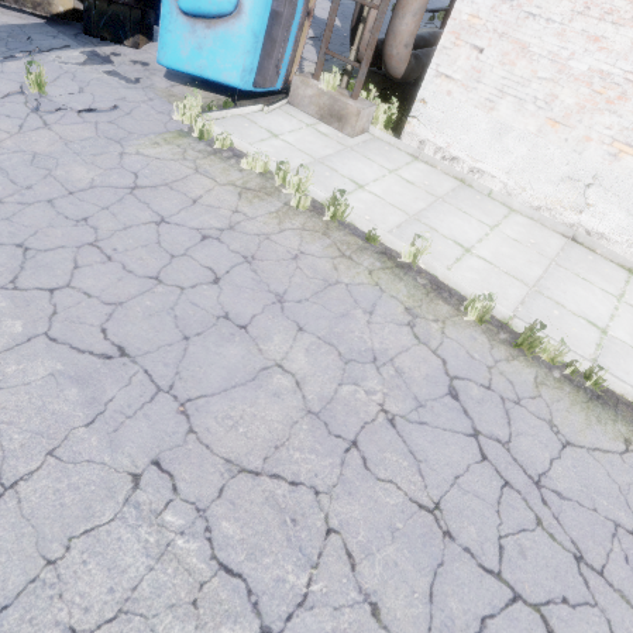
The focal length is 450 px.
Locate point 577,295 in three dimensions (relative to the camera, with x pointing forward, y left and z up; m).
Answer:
(6.99, -3.67, 0.35)

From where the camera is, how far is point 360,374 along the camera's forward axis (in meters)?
4.87

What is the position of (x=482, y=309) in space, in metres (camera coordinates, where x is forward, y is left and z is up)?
(5.85, -1.99, 0.12)

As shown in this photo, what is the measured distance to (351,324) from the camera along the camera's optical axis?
210 inches

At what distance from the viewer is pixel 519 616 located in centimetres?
374

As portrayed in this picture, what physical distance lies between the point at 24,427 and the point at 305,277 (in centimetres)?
342

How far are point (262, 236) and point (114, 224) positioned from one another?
6.33 feet

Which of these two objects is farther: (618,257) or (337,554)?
(618,257)

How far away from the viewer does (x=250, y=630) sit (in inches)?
123

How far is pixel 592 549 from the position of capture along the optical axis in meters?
4.30

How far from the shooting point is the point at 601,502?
465 cm

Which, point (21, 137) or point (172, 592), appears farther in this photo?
point (21, 137)

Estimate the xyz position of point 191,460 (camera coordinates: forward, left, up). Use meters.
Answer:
(3.74, 1.06, -1.17)

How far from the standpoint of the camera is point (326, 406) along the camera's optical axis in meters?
4.48

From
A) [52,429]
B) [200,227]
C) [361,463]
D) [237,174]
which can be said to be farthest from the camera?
[237,174]

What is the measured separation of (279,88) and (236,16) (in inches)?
79.2

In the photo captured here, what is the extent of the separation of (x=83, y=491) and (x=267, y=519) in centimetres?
141

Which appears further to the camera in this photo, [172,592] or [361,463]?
[361,463]

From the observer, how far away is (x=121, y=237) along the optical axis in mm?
5266

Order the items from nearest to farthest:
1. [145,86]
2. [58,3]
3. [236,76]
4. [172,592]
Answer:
[172,592]
[236,76]
[145,86]
[58,3]

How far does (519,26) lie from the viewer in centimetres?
717

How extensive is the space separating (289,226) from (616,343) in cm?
451

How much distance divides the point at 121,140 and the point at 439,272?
5.30 meters
